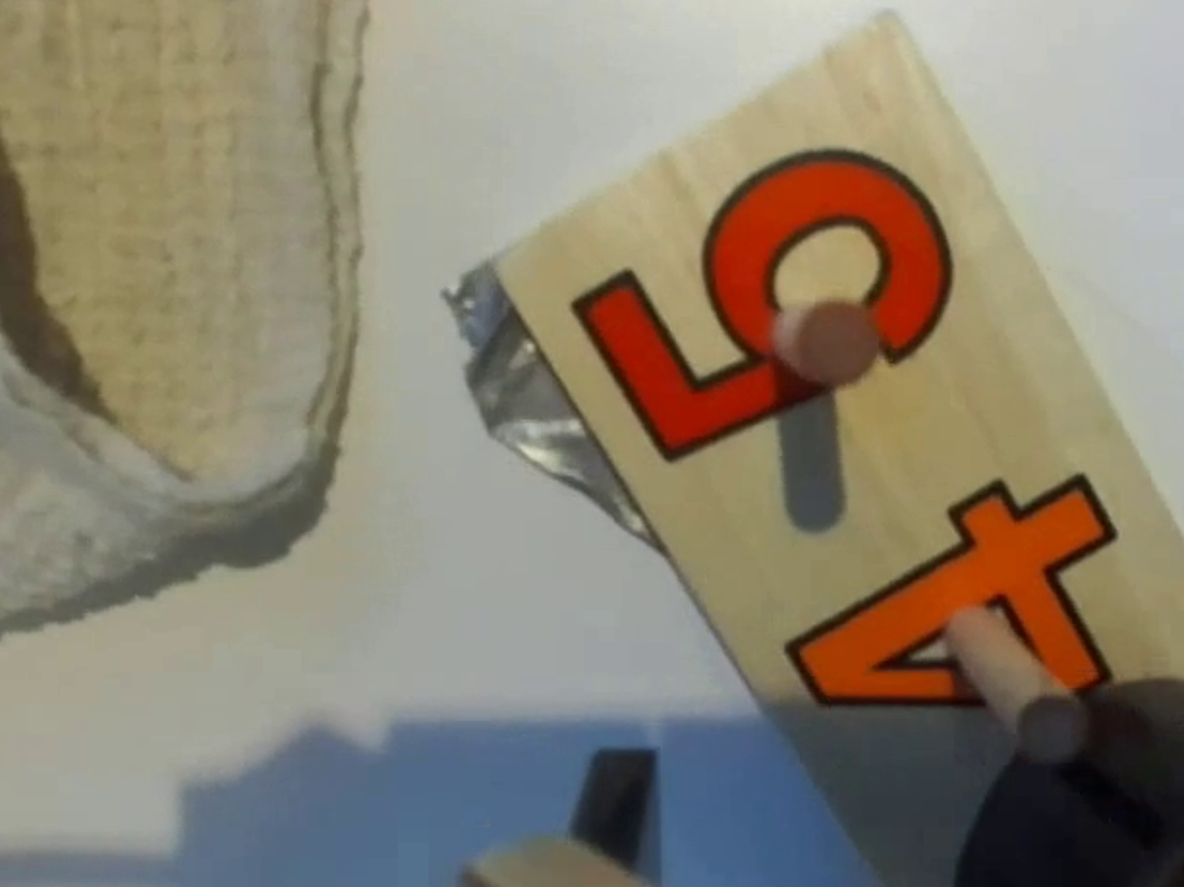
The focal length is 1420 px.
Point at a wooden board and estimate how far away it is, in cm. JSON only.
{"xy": [875, 505], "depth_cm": 16.4}
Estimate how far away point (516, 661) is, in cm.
18.4
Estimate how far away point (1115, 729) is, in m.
0.158
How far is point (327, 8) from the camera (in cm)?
16.4
